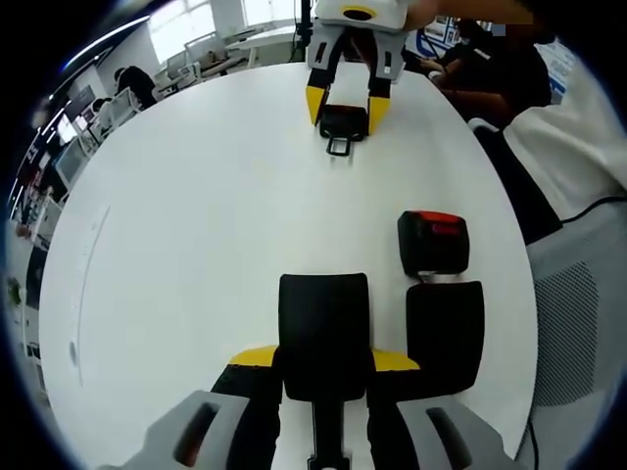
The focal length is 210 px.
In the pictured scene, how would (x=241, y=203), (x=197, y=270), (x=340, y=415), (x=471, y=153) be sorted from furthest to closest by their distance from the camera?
(x=471, y=153), (x=241, y=203), (x=197, y=270), (x=340, y=415)

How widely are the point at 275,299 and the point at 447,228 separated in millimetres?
123

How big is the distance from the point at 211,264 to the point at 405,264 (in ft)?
0.460

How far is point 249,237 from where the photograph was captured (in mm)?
151

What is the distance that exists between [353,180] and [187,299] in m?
0.167

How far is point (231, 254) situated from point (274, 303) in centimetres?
5.0

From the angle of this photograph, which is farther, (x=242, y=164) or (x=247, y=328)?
(x=242, y=164)

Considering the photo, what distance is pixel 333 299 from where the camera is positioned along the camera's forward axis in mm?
101

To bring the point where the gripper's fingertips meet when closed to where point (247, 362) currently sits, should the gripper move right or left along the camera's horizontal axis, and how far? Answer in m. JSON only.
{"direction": "left", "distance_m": 0.039}

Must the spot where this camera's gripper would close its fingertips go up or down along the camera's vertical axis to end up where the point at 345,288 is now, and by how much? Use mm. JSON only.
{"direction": "up", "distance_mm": 39}

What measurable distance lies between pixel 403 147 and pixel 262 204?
0.159 m

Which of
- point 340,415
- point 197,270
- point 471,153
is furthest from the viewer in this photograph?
point 471,153

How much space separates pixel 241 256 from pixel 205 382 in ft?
0.324

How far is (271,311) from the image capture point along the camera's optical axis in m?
0.130

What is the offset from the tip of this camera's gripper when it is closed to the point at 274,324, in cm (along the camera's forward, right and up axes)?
(1.2, -3.4, 1.0)

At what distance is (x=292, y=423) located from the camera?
0.330ft

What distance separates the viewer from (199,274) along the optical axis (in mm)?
139

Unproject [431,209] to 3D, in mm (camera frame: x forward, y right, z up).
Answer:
(162, 96, 36)

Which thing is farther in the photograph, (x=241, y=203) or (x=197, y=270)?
(x=241, y=203)

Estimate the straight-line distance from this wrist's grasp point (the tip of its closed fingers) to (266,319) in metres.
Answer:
0.044

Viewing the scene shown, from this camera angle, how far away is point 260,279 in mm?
138

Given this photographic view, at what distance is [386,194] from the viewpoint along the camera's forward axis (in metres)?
0.167

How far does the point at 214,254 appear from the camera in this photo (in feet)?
0.477

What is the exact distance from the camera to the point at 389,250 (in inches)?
5.77

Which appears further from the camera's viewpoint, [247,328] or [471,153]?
[471,153]

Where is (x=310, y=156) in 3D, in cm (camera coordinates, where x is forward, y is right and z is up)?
(18.5, -1.2, 9.0)

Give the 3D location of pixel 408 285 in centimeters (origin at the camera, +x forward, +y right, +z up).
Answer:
(13.6, 6.0, -2.5)
